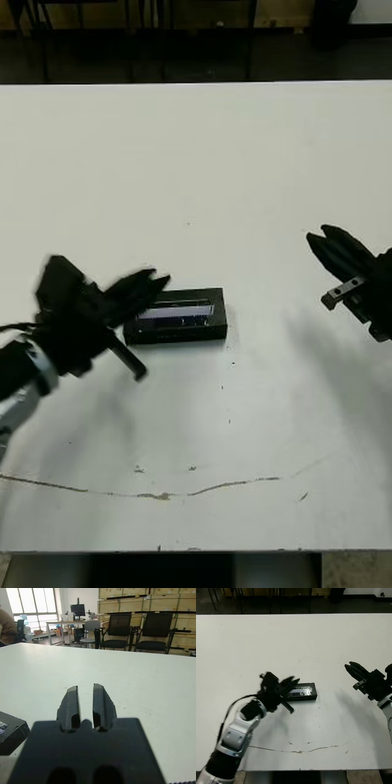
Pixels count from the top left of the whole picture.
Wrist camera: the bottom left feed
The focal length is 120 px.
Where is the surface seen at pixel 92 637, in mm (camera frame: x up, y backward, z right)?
(921, -2363, -108)

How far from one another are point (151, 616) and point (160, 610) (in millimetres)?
221

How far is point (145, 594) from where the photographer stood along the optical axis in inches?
80.17

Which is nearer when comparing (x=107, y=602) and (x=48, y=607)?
(x=107, y=602)

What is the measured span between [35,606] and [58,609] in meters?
0.77

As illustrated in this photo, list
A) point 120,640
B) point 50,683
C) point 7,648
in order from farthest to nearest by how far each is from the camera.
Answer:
point 120,640 → point 7,648 → point 50,683

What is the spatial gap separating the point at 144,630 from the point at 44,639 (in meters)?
3.19

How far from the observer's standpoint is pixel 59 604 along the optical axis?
434.8 cm

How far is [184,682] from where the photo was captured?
0.32 metres

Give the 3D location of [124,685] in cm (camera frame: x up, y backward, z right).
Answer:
(0.1, -30.7, 6.6)

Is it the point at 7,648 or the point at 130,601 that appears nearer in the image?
the point at 7,648

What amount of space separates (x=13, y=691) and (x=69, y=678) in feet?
0.47

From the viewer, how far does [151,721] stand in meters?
0.20

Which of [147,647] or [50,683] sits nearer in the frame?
[50,683]

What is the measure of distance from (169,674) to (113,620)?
2077 millimetres

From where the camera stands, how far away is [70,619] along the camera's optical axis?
3.19 metres

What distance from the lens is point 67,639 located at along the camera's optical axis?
4.04 meters

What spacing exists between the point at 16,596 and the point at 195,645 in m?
4.63

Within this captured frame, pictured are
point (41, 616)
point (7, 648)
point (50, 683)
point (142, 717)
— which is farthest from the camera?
point (41, 616)

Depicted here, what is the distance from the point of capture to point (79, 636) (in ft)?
11.27

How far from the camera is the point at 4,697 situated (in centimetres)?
26.5

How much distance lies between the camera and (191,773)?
0.443ft

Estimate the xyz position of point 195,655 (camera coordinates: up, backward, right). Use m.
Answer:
(0.455, -1.912, 1.443)
